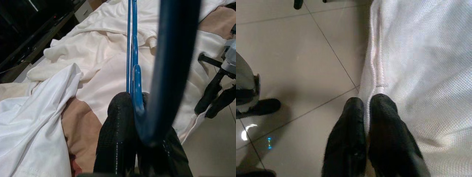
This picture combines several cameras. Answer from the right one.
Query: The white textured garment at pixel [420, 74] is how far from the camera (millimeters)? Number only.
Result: 112
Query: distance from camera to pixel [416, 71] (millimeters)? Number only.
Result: 114
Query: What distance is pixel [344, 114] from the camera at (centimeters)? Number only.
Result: 7.8
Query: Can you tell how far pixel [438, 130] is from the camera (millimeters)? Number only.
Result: 84
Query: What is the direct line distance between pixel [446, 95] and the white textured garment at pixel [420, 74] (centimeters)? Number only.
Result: 2.6
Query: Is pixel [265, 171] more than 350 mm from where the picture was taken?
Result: yes
